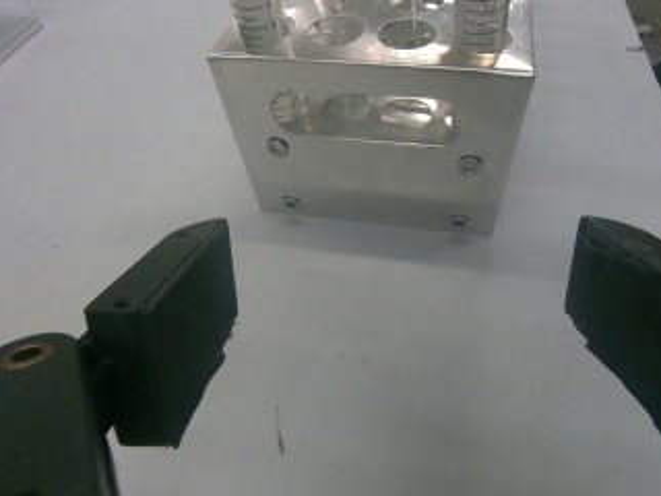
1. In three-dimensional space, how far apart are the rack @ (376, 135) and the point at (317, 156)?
2.5 centimeters or so.
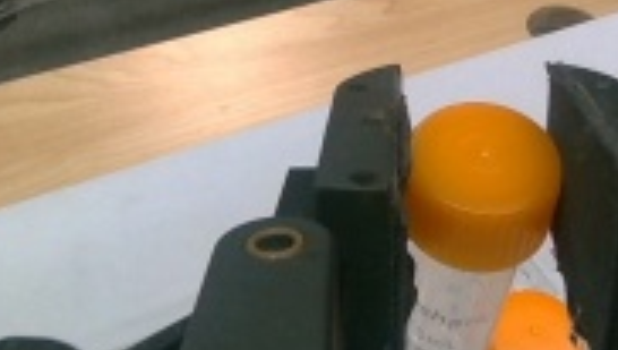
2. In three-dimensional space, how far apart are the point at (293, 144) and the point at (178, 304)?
9.2 centimeters or so.
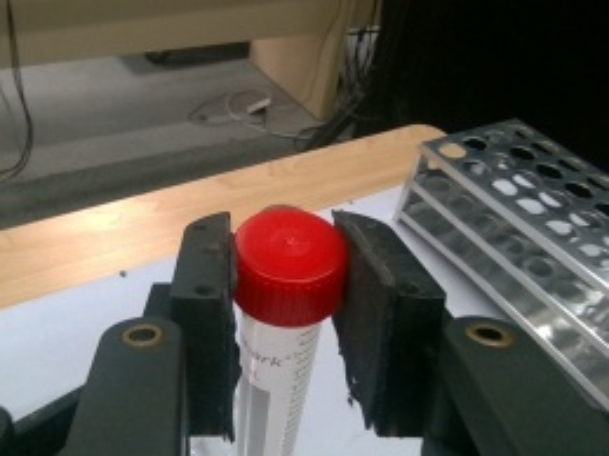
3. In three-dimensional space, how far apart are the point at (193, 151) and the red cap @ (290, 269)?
167.5 centimeters or so.
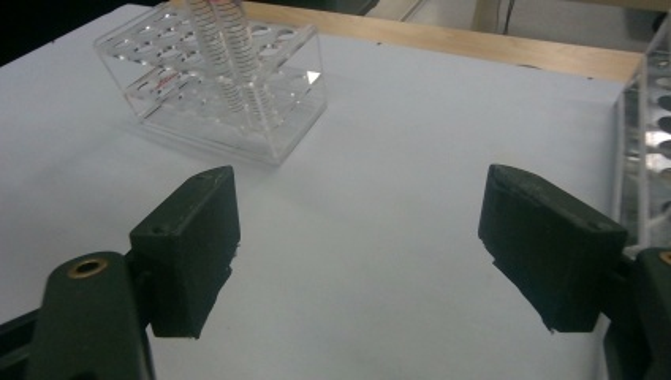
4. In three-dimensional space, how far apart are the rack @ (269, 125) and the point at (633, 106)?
26.1 centimeters or so.
